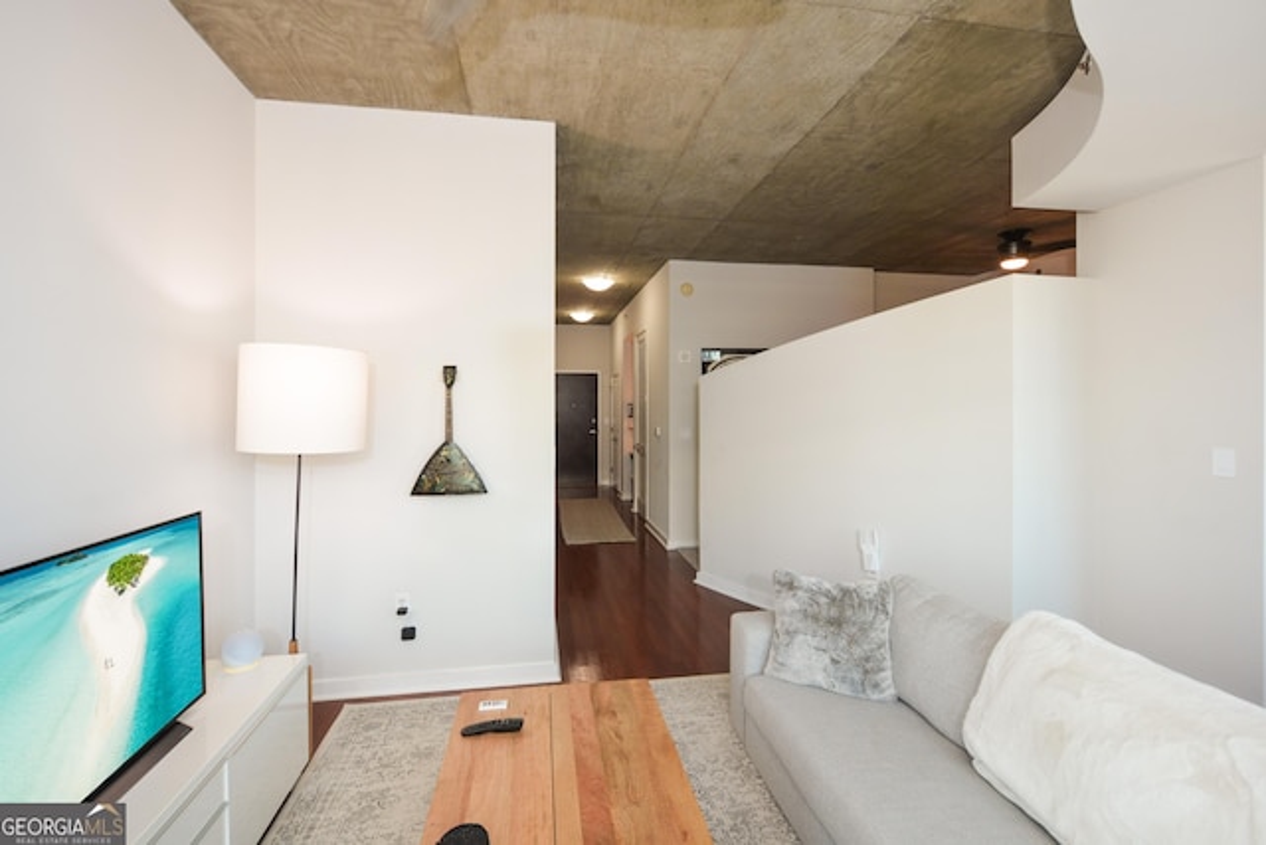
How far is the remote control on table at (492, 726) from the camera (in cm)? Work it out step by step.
Edges: (460, 731), (523, 724)
True size ≈ 18.6 cm
Size in pixels = √((523 - 460)² + (731 - 724)²) = 63 px
Focal length ≈ 540 px
Depth = focal length × true size / size in pixels = 540 × 18.6 / 63 = 159.4 cm
